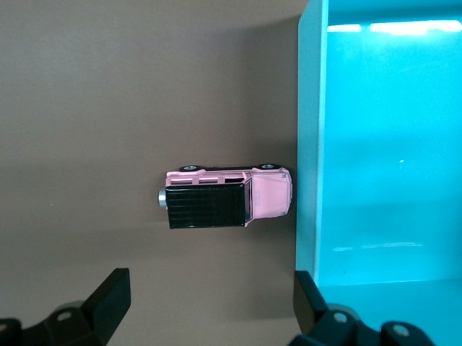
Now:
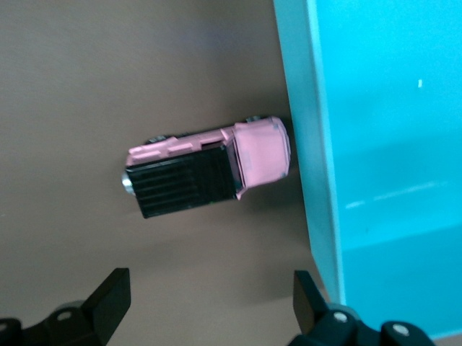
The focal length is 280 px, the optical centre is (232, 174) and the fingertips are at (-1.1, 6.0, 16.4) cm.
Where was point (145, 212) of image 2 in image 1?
[172, 224]
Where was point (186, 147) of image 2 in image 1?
[213, 179]
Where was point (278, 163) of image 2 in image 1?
[280, 204]
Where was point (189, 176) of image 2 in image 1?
[212, 203]
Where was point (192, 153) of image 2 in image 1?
[218, 185]
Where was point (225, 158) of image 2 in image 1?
[242, 194]
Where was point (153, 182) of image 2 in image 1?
[184, 201]
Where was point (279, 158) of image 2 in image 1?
[282, 200]
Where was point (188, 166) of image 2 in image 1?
[213, 195]
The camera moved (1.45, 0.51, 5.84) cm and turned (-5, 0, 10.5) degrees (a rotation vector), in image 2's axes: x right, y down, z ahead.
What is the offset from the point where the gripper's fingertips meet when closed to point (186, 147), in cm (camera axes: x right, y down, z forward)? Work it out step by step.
Same point in image 1: (213, 179)
Lens distortion: small
Without the rotation = (213, 179) rotated by (5, 0, -10.5) degrees = (212, 158)
Shift in x = 212 - 186 = 26 px
Pixels from centre = 212 - 232 = -20 px
Depth = (focal length * move right - pixels from centre * move ahead) / shift = (280 * 1.45 - (-20) * 5.84) / 26 = (406 - (-116.8)) / 26 = 522.8 / 26 = 20.1 cm
Right of the camera = (x - centre x) * depth / focal length = (186 - 232) * 20.1 / 280 = -3.3 cm
Down from the camera = (y - centre y) * depth / focal length = (147 - 174) * 20.1 / 280 = -1.9 cm
Offset = (right, down, depth) - fingertips = (-3.3, -1.9, 20.1) - (-1.1, 6.0, 16.4) = (-2.2, -7.9, 3.7) cm
Would closing now pinch that exact spot? no
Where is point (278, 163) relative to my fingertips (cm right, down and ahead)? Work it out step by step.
Same point in image 1: (280, 204)
Lens distortion: small
Without the rotation = (280, 204) rotated by (5, 0, -10.5) degrees = (282, 170)
Shift in y = 170 - 163 = 7 px, too small to triangulate
Depth ~ 22.0 cm
Right of the camera = (x - centre x) * depth / focal length = (278 - 232) * 22.0 / 280 = 3.6 cm
Down from the camera = (y - centre y) * depth / focal length = (163 - 174) * 22.0 / 280 = -0.9 cm
Offset = (right, down, depth) - fingertips = (3.6, -0.9, 22.0) - (-1.1, 6.0, 16.4) = (4.7, -6.9, 5.6) cm
Would closing now pinch that exact spot? no
